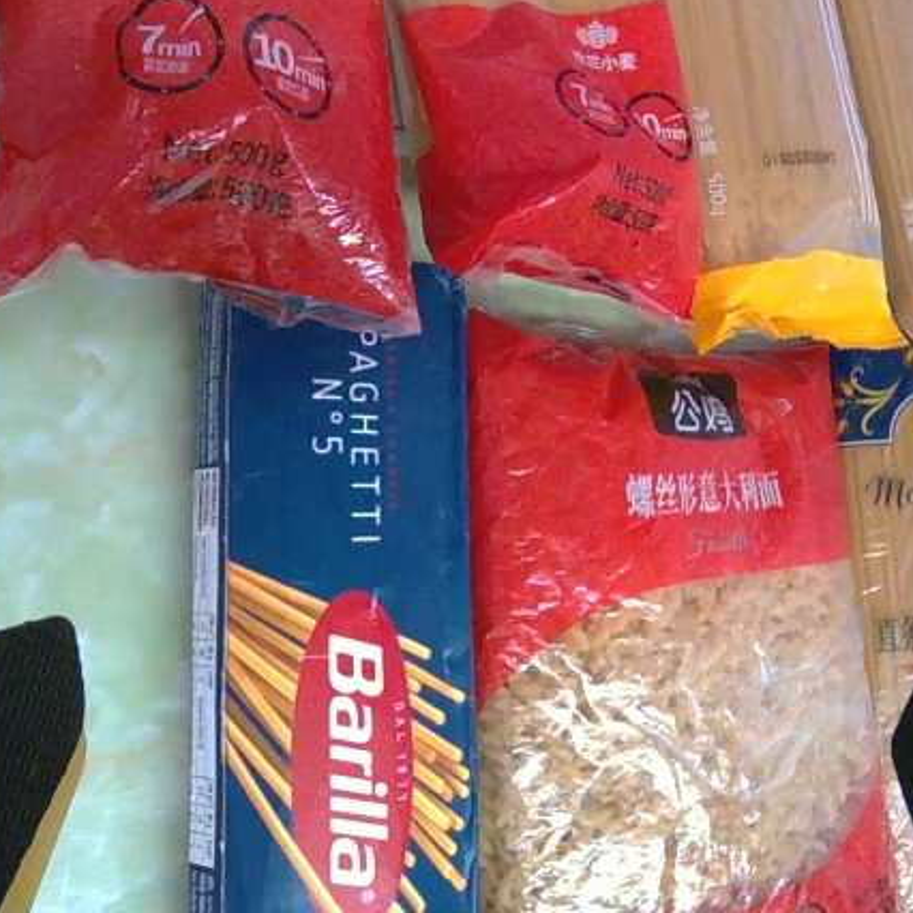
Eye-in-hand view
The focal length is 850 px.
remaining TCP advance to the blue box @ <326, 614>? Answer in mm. 93
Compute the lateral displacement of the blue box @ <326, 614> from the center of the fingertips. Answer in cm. 4.4 to the left
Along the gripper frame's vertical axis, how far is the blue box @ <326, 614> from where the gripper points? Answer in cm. 8.2 down
